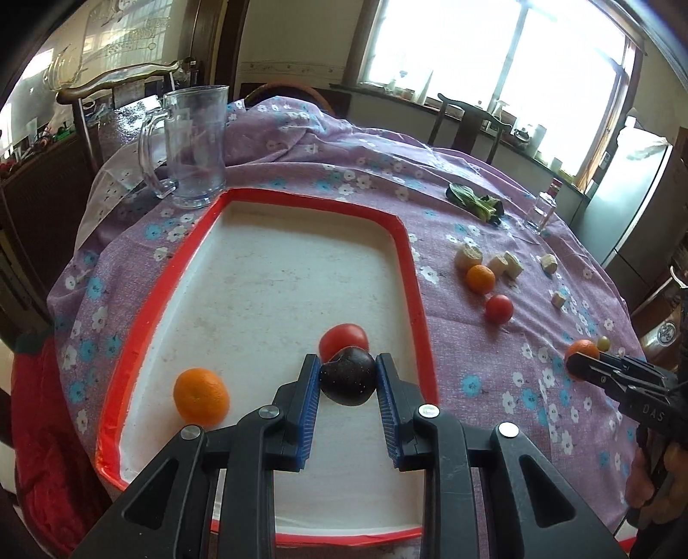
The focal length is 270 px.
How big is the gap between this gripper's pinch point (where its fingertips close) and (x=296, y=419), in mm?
61

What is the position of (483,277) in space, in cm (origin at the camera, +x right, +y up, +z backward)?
(15.1, 1.8, -26.7)

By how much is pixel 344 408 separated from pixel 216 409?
8.4 centimetres

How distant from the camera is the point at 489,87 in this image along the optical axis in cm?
109.5

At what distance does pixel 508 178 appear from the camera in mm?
706

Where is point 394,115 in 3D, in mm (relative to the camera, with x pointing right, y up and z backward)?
(285, 1095, -1341)

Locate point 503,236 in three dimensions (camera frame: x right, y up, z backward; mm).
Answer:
(272, 101, -399)

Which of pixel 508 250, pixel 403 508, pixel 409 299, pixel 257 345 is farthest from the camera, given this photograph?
pixel 508 250

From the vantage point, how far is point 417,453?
6.1 centimetres

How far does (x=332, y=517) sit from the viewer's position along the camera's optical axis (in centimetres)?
11.7

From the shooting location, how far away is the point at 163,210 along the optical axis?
263mm

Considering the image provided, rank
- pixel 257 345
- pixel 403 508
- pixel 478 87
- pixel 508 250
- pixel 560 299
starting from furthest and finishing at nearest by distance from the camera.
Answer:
pixel 478 87 → pixel 508 250 → pixel 560 299 → pixel 257 345 → pixel 403 508

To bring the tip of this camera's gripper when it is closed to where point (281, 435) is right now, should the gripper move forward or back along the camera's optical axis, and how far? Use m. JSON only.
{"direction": "back", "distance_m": 0.062}

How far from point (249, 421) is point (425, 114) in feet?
5.668

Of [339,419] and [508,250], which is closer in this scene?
[339,419]

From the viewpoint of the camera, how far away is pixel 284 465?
0.060m

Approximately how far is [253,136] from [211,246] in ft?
0.759

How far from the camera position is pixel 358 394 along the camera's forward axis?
108 millimetres

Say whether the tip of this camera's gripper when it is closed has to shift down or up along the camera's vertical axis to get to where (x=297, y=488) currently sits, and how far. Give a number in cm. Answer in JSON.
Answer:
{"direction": "down", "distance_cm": 8.2}

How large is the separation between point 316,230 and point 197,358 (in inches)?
7.16

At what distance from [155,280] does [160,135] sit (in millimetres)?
286

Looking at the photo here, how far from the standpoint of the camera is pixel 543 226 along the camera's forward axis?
0.473 metres

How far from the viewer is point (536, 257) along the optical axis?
15.82 inches

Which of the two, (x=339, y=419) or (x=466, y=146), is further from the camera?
(x=466, y=146)

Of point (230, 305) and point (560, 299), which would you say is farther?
point (560, 299)

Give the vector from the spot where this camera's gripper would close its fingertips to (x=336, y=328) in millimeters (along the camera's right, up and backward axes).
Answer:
(-8, 11, -50)

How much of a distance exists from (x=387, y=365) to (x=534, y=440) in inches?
7.63
